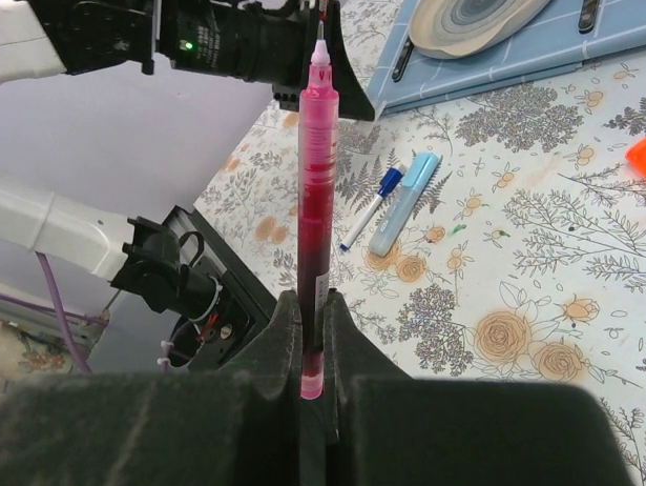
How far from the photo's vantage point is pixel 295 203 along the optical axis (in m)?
0.560

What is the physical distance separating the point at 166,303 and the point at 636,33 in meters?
0.517

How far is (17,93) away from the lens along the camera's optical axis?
2.008ft

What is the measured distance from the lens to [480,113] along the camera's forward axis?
1.396 feet

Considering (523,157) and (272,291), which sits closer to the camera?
(523,157)

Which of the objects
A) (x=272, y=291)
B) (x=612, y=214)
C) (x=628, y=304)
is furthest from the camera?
(x=272, y=291)

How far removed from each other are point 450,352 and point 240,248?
0.357m

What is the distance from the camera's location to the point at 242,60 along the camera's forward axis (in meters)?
0.355

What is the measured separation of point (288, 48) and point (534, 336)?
0.308 meters

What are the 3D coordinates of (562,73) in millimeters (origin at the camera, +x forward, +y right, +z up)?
(380, 221, 156)

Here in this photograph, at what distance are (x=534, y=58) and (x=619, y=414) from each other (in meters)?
0.311

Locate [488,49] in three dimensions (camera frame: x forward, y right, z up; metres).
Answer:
(0.457, 0.184, 0.213)

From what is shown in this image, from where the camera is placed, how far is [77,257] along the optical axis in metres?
0.422

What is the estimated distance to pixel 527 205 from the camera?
1.120 ft

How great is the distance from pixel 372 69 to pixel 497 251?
375mm

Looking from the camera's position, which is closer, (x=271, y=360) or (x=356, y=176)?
(x=271, y=360)

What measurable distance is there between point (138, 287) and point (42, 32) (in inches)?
10.14

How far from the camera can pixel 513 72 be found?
15.74 inches

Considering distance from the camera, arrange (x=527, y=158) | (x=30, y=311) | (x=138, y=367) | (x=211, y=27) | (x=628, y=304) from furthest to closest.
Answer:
(x=30, y=311)
(x=138, y=367)
(x=527, y=158)
(x=211, y=27)
(x=628, y=304)

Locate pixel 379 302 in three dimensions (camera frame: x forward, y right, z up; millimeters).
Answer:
(389, 53, -56)

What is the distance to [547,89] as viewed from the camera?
0.386 metres

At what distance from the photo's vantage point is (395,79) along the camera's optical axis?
1.772ft

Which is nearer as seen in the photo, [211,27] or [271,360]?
[271,360]
